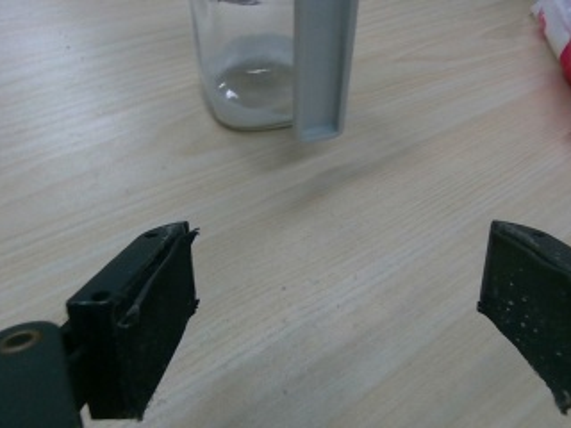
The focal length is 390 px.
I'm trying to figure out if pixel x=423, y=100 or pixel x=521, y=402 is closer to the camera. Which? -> Pixel x=521, y=402
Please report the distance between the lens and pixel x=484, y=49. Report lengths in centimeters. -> Around 28.6 centimeters
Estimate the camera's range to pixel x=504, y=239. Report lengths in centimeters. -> Around 8.8 centimeters
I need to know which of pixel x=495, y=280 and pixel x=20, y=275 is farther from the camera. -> Pixel x=20, y=275
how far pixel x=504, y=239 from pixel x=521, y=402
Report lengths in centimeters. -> Around 6.9 centimeters
